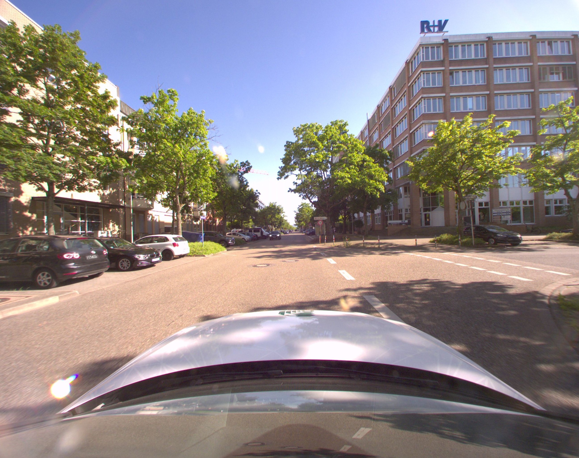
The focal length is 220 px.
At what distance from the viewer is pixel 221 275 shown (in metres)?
7.60

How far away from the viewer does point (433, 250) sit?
1322 centimetres

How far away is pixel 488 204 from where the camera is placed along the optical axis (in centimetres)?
2816

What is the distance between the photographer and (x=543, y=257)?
363 inches

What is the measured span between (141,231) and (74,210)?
6089 millimetres

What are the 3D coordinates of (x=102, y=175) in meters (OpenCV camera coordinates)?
(-10.84, -2.93, 12.29)

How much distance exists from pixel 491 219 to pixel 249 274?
33775 millimetres

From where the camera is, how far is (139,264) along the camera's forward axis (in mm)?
9250

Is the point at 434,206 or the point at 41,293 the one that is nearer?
the point at 41,293

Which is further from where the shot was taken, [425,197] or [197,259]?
[425,197]

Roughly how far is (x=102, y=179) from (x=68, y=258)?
7.72 meters

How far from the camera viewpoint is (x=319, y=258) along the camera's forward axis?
10.7m

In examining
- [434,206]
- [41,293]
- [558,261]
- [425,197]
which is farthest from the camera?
[425,197]

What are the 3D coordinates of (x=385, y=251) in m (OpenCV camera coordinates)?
(5.73, 1.44, 13.54)

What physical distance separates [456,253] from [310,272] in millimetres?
8678

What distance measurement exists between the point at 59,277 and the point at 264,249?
1239cm

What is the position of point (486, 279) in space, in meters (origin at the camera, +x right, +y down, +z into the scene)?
(5.14, 1.36, 5.76)

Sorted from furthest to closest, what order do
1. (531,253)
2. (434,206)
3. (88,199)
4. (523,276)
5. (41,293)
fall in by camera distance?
1. (434,206)
2. (88,199)
3. (531,253)
4. (523,276)
5. (41,293)

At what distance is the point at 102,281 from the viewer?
24.1 ft

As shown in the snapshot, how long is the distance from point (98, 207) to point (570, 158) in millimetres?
38676

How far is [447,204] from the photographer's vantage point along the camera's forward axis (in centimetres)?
2792

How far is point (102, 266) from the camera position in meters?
7.68

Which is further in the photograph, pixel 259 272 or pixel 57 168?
pixel 57 168
